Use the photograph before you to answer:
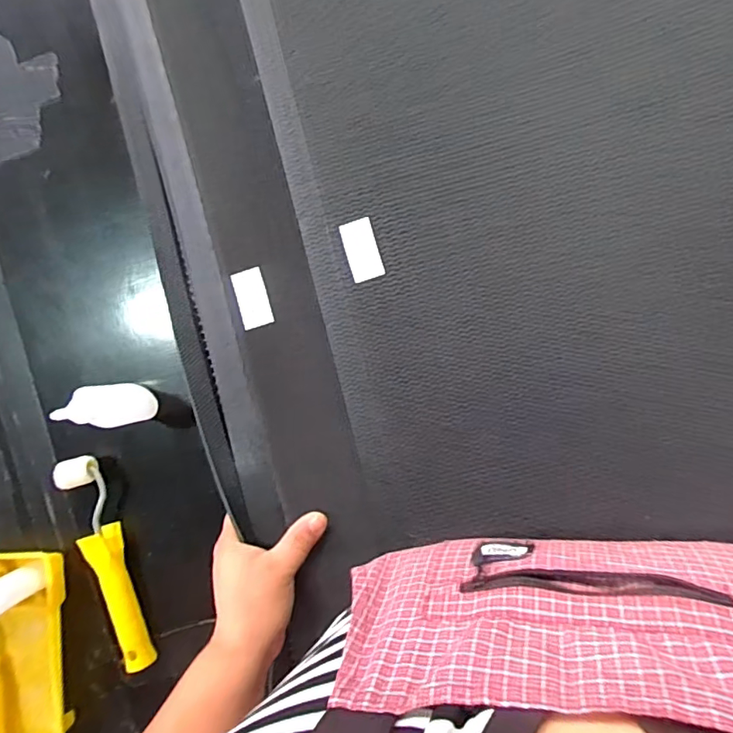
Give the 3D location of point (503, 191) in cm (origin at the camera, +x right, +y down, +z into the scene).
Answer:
(11.3, -14.5, 45.0)

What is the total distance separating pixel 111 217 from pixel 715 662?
0.550m

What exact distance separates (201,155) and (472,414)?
0.324 m

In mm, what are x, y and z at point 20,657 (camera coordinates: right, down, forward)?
(-329, 277, 517)

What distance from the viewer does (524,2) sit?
1.466 feet

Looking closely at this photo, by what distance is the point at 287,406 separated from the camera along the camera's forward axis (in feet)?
1.544

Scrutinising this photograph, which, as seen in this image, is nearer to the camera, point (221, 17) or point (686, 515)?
point (686, 515)

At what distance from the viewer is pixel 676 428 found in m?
0.433

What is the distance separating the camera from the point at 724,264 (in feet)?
1.399

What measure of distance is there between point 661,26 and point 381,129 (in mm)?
231

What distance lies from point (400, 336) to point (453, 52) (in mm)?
242

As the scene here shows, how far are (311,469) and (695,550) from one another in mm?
284

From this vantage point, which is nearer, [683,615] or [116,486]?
[683,615]

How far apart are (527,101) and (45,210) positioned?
1.486ft

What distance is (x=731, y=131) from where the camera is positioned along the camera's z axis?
0.417 metres

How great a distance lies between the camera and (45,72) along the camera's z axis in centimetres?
51.0

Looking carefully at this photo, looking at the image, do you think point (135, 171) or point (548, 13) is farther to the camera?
point (135, 171)

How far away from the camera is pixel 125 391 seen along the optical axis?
49.7 cm

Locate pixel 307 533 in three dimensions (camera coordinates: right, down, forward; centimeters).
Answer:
(-4.9, 13.8, 45.0)

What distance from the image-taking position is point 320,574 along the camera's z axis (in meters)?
0.460

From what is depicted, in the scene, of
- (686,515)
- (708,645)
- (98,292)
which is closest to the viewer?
(708,645)

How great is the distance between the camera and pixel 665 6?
0.425 metres

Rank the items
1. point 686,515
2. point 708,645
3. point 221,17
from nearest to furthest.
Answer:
1. point 708,645
2. point 686,515
3. point 221,17
